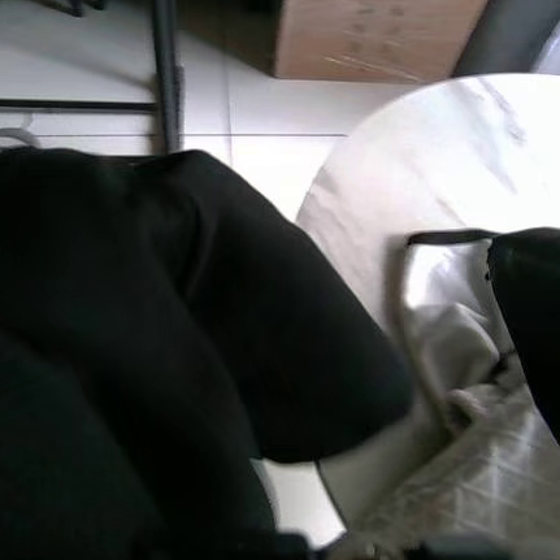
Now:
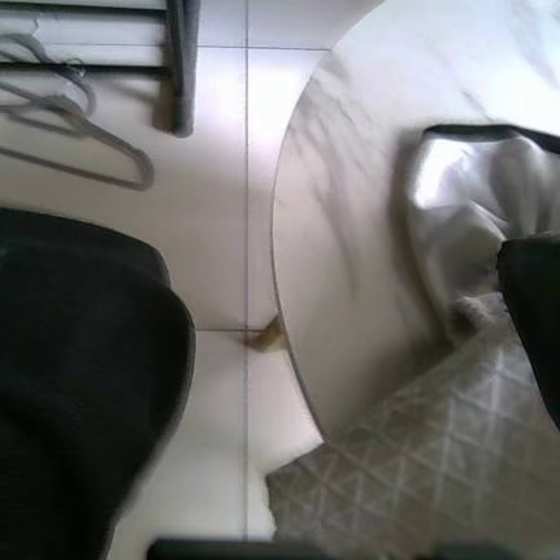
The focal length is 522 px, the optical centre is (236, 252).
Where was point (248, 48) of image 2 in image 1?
[231, 136]
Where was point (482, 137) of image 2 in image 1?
[458, 240]
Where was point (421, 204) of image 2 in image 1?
[412, 305]
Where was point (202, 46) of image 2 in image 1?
[187, 134]
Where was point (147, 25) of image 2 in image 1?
[136, 117]
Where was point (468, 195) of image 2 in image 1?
[451, 295]
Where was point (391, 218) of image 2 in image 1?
[388, 319]
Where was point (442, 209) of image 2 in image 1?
[430, 309]
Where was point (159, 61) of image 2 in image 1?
[147, 149]
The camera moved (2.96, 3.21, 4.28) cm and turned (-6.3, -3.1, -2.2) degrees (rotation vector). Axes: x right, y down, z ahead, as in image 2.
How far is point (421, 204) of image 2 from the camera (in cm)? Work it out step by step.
Same point in image 1: (412, 305)
Lens distortion: small
With the camera's turn undone = (412, 305) rotated by (6.3, 3.1, 2.2) degrees = (442, 255)
Shift in y = 255 - 204 = 51 px
Pixels from centre = 255 - 252 = 3 px
Depth = (focal length * move down - pixels from centre * move ahead) / shift = (522 * 3.21 - 3 * 4.28) / 51 = (1675.62 - 12.84) / 51 = 1662.78 / 51 = 32.6 cm
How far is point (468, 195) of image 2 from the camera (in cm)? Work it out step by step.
Same point in image 1: (451, 295)
Lens distortion: small
With the camera's turn undone = (451, 295) rotated by (6.3, 3.1, 2.2) degrees = (483, 247)
Shift in y = 247 - 195 = 52 px
Pixels from centre = 247 - 252 = -5 px
Depth = (focal length * move down - pixels from centre * move ahead) / shift = (522 * 3.21 - (-5) * 4.28) / 52 = (1675.62 - (-21.4)) / 52 = 1697.02 / 52 = 32.6 cm
